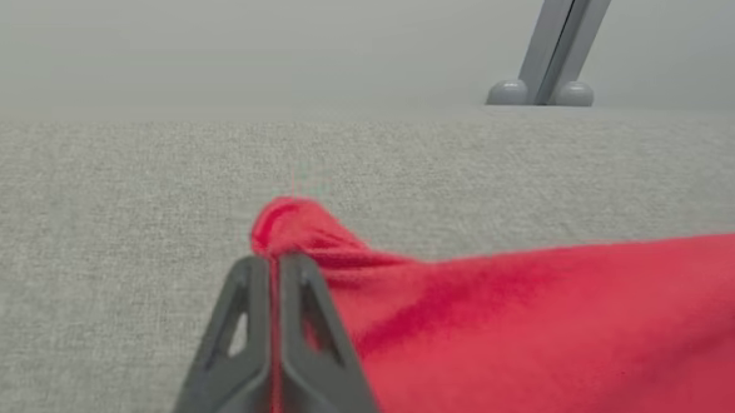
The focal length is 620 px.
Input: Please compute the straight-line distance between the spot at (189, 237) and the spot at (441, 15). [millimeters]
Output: Roughly 450 millimeters in a straight line.
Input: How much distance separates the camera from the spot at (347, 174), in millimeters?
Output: It's about 263 millimeters away.
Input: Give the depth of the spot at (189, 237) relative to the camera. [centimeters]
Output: It's 21.6 centimeters away.
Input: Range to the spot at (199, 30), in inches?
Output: Estimated at 22.6 inches.
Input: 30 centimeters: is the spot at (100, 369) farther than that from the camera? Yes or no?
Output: No
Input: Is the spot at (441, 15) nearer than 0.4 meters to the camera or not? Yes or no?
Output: No
